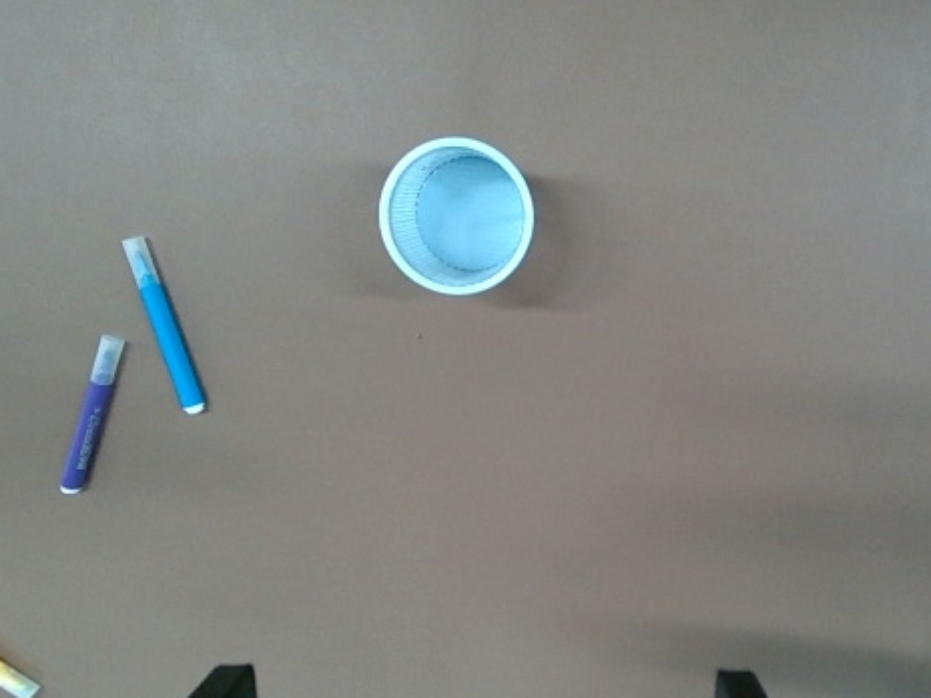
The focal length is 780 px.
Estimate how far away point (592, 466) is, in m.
0.594
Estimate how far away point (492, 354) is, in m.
0.574
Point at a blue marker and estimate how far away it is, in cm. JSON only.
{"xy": [163, 323], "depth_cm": 56.5}
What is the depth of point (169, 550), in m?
0.622
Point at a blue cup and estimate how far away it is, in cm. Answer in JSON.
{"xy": [456, 217], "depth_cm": 54.3}
